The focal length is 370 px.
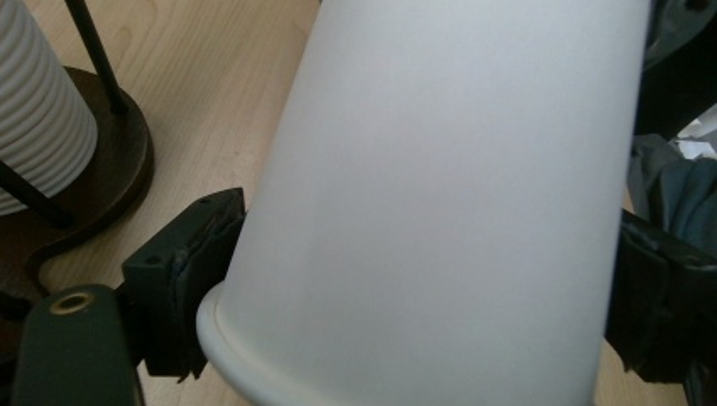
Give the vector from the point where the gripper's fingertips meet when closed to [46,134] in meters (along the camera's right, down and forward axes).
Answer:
(-0.133, -0.035, 0.030)

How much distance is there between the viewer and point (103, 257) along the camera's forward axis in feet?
0.535

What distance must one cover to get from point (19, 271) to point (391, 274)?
0.544 feet

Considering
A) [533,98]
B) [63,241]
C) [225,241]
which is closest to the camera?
[533,98]

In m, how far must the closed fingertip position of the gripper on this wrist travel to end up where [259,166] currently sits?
0.112

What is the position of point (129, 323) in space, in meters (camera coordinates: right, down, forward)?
(-0.038, 0.020, 0.061)

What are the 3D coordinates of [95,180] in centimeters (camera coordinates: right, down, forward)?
(-12.1, -1.1, 16.8)

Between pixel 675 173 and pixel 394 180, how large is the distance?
31.2cm

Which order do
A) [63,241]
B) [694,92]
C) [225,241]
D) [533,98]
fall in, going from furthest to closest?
[694,92] > [63,241] > [225,241] > [533,98]

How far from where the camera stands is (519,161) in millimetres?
55

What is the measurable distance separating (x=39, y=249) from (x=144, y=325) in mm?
128

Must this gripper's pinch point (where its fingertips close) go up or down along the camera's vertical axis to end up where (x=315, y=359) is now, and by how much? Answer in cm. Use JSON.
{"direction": "down", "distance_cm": 1.7}

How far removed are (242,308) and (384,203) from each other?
32 millimetres

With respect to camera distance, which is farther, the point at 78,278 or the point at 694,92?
the point at 694,92

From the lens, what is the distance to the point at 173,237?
0.070m

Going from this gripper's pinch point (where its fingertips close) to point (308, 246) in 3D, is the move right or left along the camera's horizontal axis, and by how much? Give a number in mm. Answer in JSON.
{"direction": "left", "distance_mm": 18}

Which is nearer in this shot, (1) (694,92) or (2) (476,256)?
(2) (476,256)

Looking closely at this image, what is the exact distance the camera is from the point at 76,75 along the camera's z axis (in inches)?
7.58

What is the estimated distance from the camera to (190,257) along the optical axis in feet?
0.219

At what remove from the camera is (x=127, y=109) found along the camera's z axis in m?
0.189

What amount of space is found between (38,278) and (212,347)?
0.141m

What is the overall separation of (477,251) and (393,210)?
14 millimetres

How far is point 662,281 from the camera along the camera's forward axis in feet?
0.212

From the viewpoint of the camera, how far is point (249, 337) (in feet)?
0.205

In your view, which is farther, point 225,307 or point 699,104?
point 699,104

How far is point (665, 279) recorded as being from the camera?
6.4cm

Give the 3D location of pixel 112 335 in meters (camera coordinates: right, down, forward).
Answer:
(-0.037, 0.020, 0.054)
